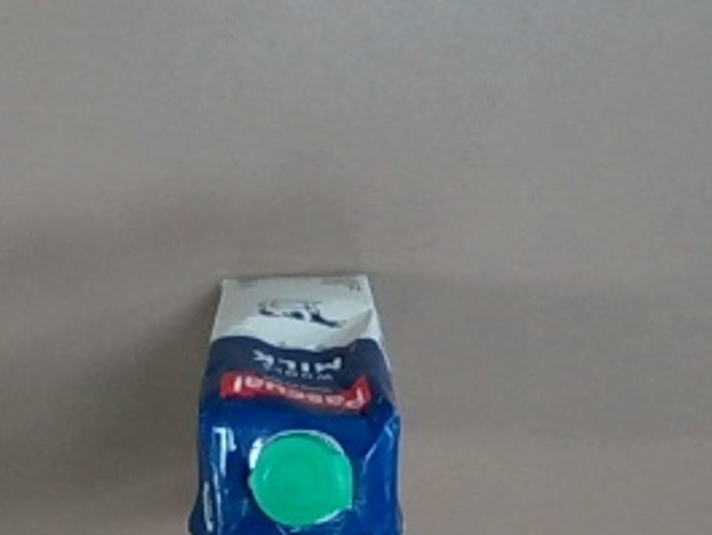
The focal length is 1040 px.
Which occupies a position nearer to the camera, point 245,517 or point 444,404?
point 245,517

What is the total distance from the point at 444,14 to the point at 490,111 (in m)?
0.052

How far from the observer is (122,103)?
0.513 m

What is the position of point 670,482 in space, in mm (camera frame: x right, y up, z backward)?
(170, -117, -570)

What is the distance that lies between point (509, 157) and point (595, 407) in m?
0.141

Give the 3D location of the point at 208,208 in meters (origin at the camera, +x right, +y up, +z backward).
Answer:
(-0.075, 0.029, -0.525)

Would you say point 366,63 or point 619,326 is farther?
point 619,326

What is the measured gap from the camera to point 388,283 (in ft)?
1.768

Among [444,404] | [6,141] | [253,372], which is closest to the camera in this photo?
[253,372]

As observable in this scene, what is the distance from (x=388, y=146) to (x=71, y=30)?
164 mm

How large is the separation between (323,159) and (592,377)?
0.182 metres

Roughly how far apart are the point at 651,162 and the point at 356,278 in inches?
6.24

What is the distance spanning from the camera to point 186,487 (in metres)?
0.549

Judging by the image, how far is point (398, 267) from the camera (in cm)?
53.8

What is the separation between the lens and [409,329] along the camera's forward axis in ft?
1.784

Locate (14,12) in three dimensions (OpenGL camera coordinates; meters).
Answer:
(-0.165, 0.123, -0.501)

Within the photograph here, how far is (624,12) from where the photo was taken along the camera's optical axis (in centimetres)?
52.6

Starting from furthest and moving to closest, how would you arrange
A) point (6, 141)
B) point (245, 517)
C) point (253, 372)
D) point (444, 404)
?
point (444, 404) > point (6, 141) > point (253, 372) > point (245, 517)

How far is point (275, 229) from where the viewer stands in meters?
0.529

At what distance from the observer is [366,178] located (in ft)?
1.735

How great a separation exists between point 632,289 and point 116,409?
0.276 meters

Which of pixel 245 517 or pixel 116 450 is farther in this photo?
pixel 116 450

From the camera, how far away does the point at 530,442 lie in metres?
0.560
